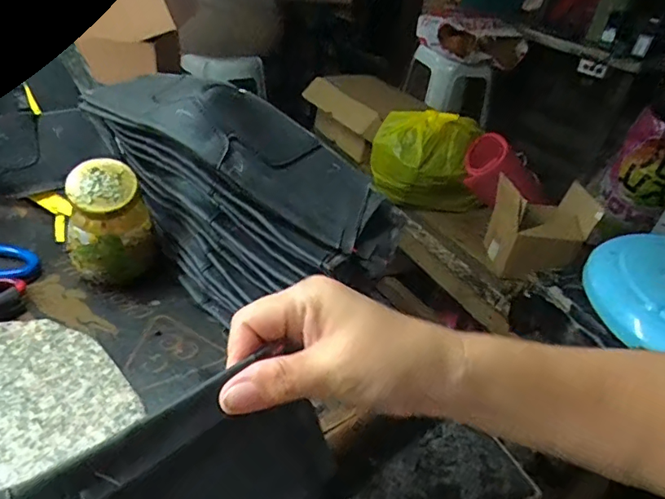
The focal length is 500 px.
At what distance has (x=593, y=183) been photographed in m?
2.215

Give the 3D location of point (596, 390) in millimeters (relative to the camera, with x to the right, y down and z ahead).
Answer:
(141, 75, 269)

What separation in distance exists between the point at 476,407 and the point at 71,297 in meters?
0.355

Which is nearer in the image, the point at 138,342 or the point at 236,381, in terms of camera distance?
the point at 236,381

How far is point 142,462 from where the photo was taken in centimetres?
21.3

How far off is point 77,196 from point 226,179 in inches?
4.96

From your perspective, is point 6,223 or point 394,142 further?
point 394,142

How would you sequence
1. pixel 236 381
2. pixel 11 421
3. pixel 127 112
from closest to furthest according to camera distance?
pixel 236 381, pixel 11 421, pixel 127 112

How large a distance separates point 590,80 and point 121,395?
2.259 metres

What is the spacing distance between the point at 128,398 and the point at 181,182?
0.604 ft

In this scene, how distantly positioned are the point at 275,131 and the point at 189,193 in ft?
0.300

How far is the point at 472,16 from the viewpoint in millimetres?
1995

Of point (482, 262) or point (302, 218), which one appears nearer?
point (302, 218)

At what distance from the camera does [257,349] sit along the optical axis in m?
0.247

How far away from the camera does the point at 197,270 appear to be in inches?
17.42

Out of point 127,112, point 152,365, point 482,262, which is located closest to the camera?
point 152,365

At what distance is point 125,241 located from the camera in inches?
17.03

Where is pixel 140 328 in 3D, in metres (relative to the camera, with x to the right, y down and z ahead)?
(-0.161, 0.066, 0.422)

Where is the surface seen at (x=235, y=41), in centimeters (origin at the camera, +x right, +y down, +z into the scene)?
(-34.5, -74.1, 180.1)

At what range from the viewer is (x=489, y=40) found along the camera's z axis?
7.032ft

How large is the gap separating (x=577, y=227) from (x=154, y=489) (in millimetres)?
906

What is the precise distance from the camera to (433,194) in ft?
3.714

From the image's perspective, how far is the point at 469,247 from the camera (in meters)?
1.070
